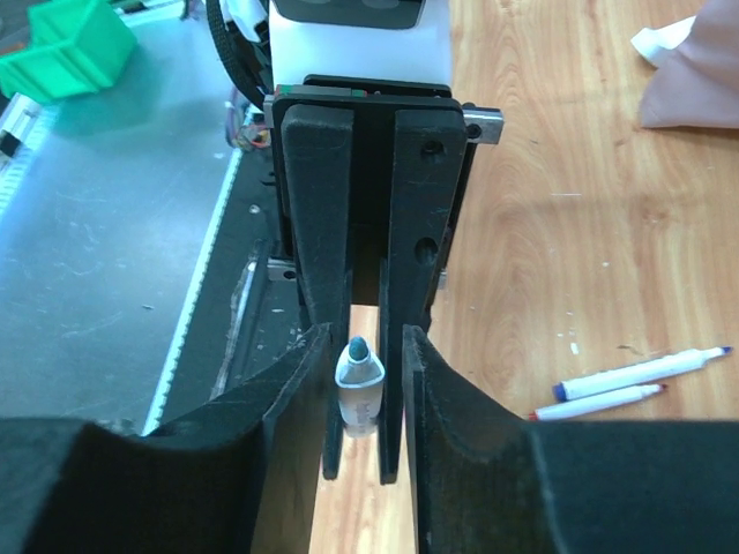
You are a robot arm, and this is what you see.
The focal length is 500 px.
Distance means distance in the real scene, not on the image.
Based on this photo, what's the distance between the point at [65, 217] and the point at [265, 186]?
It's about 271 millimeters.

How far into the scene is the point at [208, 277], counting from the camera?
477 millimeters.

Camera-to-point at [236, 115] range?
577 millimeters from the camera.

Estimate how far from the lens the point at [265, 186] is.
Roughly 510 millimeters from the viewpoint.

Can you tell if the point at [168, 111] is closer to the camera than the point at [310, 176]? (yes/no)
no

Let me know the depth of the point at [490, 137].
Around 168 millimeters.

